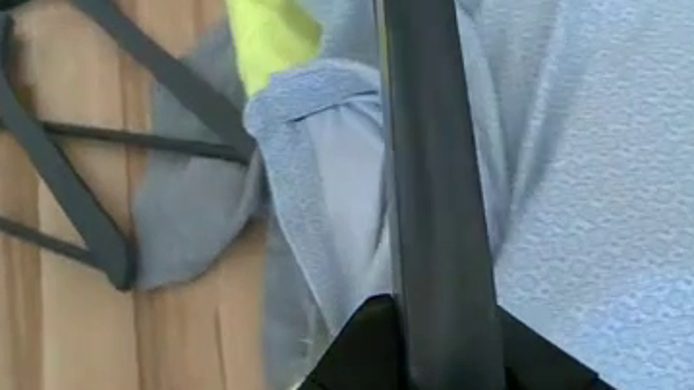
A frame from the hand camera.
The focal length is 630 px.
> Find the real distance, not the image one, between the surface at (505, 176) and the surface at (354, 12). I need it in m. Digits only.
0.124
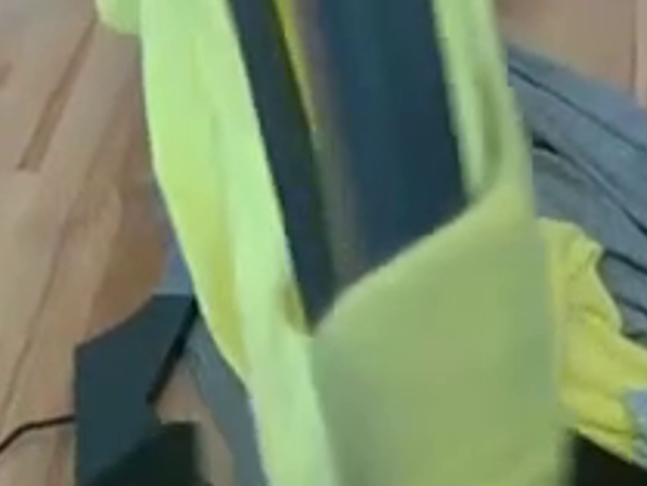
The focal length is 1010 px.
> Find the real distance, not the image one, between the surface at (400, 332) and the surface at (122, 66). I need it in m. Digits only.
0.523
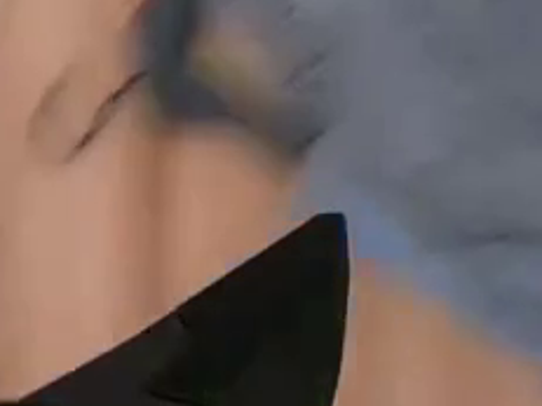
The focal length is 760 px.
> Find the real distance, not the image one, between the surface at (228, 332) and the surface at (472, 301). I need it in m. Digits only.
0.284
